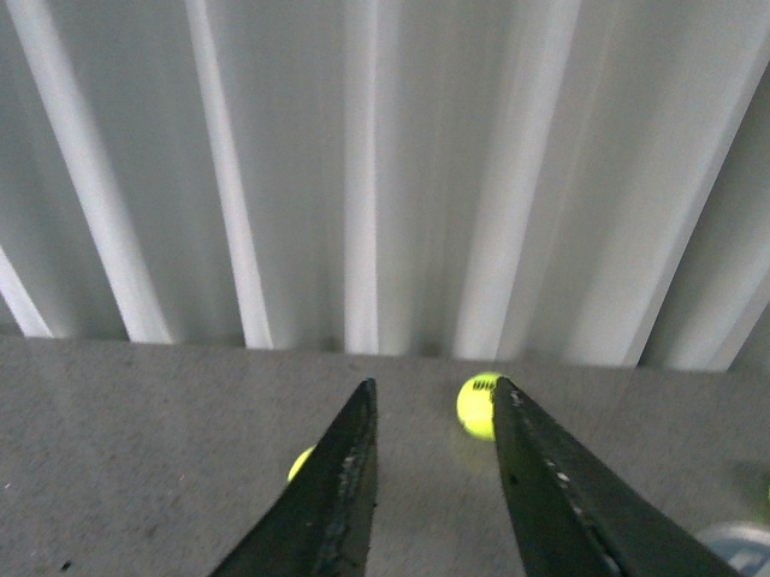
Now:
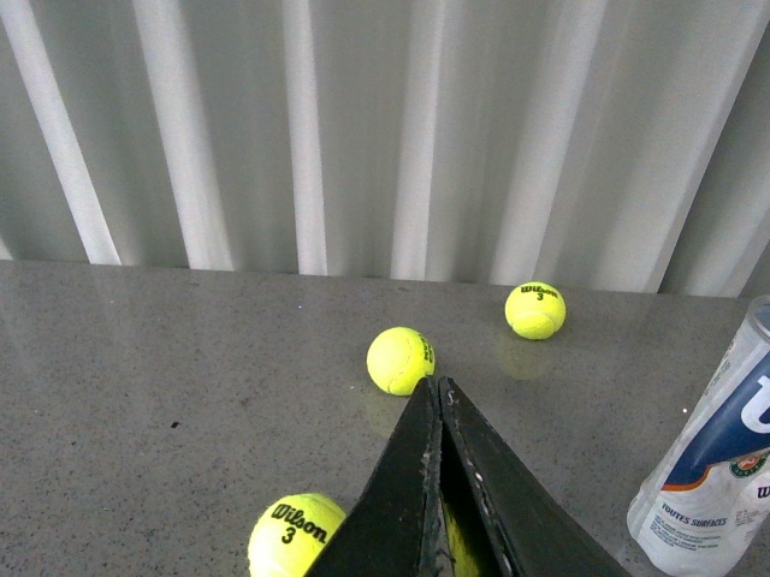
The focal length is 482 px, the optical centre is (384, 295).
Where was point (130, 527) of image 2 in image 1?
out of view
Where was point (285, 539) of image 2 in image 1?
out of view
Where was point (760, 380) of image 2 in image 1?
out of view
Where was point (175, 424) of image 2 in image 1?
[66, 566]
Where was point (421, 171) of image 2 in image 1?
[367, 246]
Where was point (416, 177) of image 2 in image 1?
[362, 252]
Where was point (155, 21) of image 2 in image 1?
[55, 95]
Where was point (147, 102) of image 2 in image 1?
[62, 175]
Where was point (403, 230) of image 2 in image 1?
[353, 303]
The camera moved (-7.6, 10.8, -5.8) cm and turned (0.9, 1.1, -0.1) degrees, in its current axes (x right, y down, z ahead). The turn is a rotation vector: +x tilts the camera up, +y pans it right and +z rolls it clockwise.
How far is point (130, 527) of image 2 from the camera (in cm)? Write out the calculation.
Match in image 1: out of view, so can't triangulate
Depth ≈ 35.2 cm
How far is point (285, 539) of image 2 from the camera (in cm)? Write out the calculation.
Match in image 1: out of view, so can't triangulate
Depth ≈ 29.0 cm
